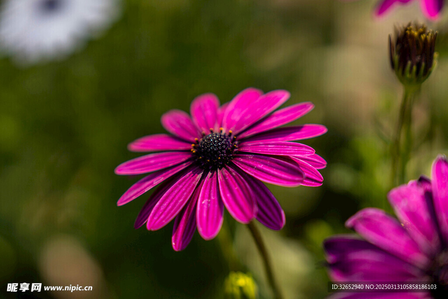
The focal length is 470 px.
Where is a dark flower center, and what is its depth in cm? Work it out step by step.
Pixel: (214, 149)
Endpoints: (196, 157), (235, 140)
Size in the image = √((235 - 196)² + (157 - 140)²) = 43 px
Real size ≈ 1.3 cm
Depth = focal length · real size / size in the image = 470 · 1.3 / 43 = 14.2 cm
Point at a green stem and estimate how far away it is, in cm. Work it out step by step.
Pixel: (398, 142)
Endpoints: (394, 186), (410, 87)
Size in the image = √((410 - 394)² + (186 - 87)²) = 100 px
Real size ≈ 3.2 cm
Depth = focal length · real size / size in the image = 470 · 3.2 / 100 = 15.0 cm
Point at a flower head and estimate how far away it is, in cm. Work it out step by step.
Pixel: (222, 163)
Endpoints: (118, 205), (323, 126)
Size in the image = √((323 - 118)² + (205 - 126)²) = 220 px
Real size ≈ 6.3 cm
Depth = focal length · real size / size in the image = 470 · 6.3 / 220 = 13.5 cm
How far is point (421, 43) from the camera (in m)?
0.13
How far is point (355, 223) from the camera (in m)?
0.10
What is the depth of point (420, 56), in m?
0.14
